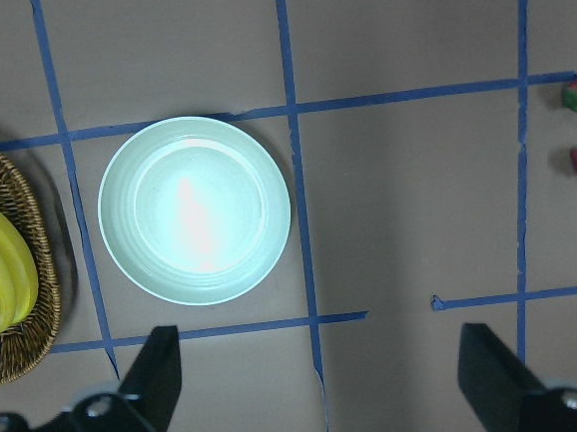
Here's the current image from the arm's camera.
Query: How far does the camera sit from the spot at pixel [145, 310]?
Result: It's 526 mm away.
Query: Say the depth of the spot at pixel [420, 248].
Result: The spot at pixel [420, 248] sits about 518 mm away.
Query: what's the real distance the spot at pixel [145, 310] to the spot at pixel [530, 149]
Result: My estimate is 456 mm.
Query: Along the viewing direction, how far away is the spot at pixel [374, 100]?
Result: It's 482 mm away.
Query: What's the camera depth reading for the spot at pixel [305, 9]?
Result: Somewhere near 462 mm.
